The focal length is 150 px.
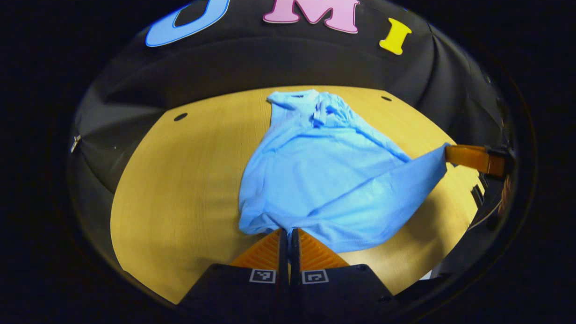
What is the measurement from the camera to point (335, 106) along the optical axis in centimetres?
35.0

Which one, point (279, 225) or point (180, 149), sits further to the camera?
point (180, 149)

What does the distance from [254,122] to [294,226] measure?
0.932ft

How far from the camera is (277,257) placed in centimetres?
8.5

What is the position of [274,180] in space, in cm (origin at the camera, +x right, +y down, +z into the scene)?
(-2.0, 3.1, 21.5)

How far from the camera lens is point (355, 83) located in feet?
1.82

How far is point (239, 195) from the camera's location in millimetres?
195

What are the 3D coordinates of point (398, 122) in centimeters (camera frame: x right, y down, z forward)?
(34.6, -14.2, 36.1)

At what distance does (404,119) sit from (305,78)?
16.22 inches

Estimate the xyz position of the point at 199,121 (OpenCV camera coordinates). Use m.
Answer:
(-0.255, -0.133, 0.364)

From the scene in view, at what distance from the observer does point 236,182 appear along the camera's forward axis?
0.22 meters

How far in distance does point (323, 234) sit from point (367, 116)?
1.257 feet

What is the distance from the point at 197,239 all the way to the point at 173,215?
0.07m

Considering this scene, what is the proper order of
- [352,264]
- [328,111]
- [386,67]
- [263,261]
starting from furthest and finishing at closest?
[386,67]
[328,111]
[352,264]
[263,261]

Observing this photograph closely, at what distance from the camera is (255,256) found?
0.279 ft

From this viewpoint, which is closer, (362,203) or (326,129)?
(362,203)

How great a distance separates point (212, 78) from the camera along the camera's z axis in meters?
0.41

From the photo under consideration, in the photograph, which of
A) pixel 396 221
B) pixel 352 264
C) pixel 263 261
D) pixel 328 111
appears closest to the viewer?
pixel 263 261

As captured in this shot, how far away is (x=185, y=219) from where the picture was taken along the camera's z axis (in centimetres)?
16.8

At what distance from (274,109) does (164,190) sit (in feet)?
1.13

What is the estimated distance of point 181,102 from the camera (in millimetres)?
447

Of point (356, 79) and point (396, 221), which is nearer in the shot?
point (396, 221)

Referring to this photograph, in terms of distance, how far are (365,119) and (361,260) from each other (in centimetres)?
37.7
